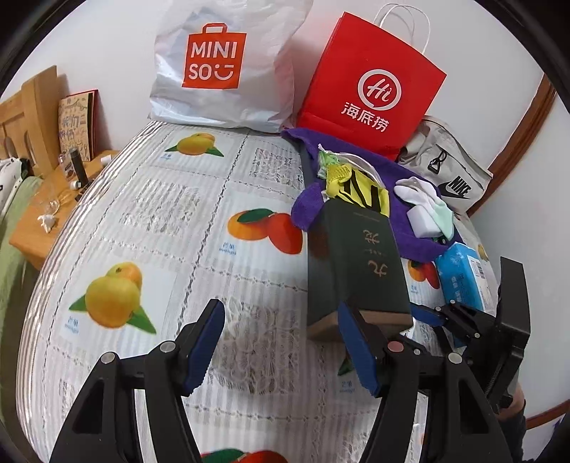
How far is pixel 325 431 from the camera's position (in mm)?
135

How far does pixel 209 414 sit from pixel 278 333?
90 millimetres

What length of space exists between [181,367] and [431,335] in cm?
29.2

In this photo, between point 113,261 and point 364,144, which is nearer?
point 113,261

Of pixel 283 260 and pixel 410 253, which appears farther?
pixel 410 253

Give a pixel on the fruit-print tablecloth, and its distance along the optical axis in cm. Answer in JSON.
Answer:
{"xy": [160, 232], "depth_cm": 19.3}

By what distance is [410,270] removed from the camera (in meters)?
0.272

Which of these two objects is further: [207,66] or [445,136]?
[445,136]

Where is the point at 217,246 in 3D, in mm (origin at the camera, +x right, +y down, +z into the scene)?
(-62, -1, 205)

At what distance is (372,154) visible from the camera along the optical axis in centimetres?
36.9

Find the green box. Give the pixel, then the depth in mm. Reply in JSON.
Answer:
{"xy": [356, 267], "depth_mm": 161}

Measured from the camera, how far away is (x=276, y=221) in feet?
0.800

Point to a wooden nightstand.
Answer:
(39,221)

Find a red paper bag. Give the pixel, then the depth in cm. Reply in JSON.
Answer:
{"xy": [373, 89], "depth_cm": 28.9}

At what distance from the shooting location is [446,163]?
37.8 cm

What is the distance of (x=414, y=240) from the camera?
255mm

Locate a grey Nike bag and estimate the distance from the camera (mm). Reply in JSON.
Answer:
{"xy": [448, 171], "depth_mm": 386}

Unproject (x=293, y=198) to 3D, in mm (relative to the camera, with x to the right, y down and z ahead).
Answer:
(15, -62, 274)

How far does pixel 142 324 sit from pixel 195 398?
0.071 metres

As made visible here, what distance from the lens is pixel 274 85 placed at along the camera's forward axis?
25.6 centimetres

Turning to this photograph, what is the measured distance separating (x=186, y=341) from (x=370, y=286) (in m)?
0.131

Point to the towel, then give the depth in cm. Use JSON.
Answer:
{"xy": [409, 221], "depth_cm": 32.7}

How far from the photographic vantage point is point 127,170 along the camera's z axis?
0.724ft
